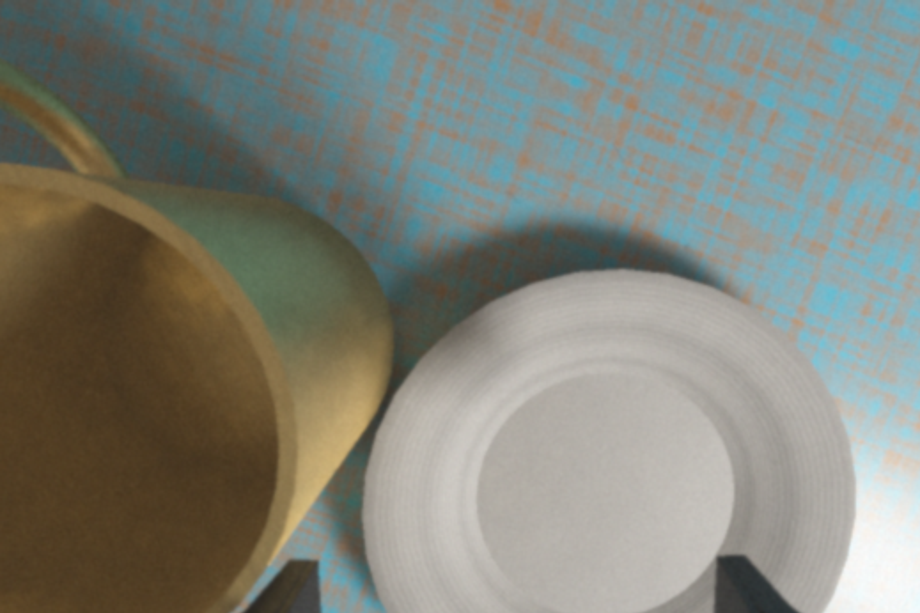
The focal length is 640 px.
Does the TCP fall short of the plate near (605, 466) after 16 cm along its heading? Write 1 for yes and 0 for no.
0
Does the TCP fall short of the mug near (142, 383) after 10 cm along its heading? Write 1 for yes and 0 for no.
0
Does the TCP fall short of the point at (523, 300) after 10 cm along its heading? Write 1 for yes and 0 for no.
0
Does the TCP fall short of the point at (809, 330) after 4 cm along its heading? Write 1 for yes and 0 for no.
1
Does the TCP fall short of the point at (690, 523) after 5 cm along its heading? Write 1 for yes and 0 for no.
1
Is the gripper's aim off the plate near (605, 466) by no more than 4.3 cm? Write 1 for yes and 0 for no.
1
